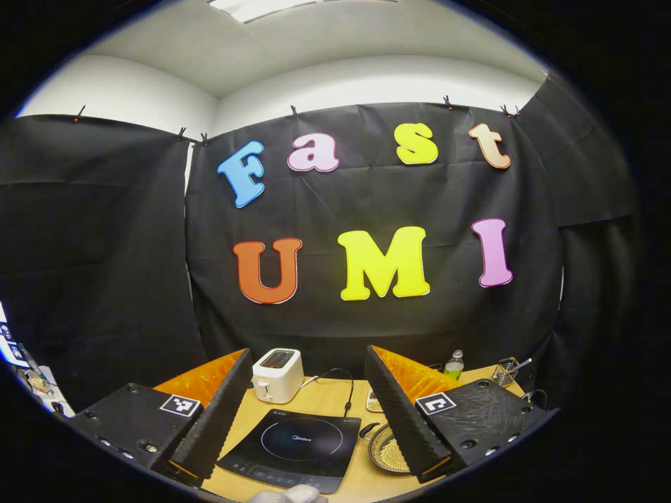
**Roughly how far is the spot at pixel (415, 142) from the spot at pixel (274, 219) in the actual scene?**
70.0 cm

**how far between the spot at pixel (162, 287) and the spot at pixel (361, 165)**
100.7 cm

**Tell me the distance from the viewpoint to the spot at pixel (361, 165).**
82.5 cm

**Please tell me the depth of the spot at pixel (214, 221) as seen from the camera.**
91.0 cm

**Looking at this photo, what's the depth of the spot at pixel (162, 287)?**
72.6 cm

**How far into the scene is the spot at pixel (274, 219), counting from the camera?**
87.0 cm

**Camera distance of the spot at pixel (316, 338)?**
82.9 cm

